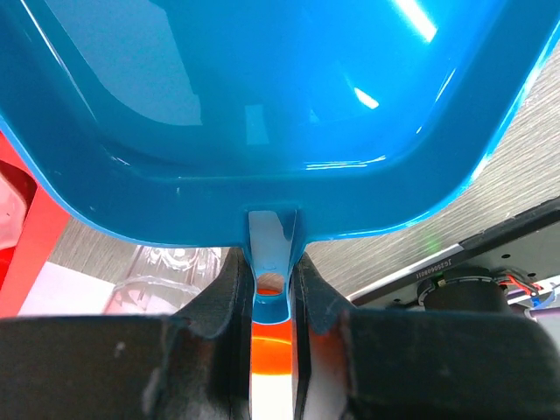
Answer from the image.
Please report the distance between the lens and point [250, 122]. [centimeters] 10.7
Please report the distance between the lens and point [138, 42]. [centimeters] 8.8
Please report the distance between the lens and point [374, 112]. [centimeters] 10.8
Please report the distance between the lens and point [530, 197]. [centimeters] 22.0
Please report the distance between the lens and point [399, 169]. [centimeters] 11.3
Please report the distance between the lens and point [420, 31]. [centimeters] 9.1
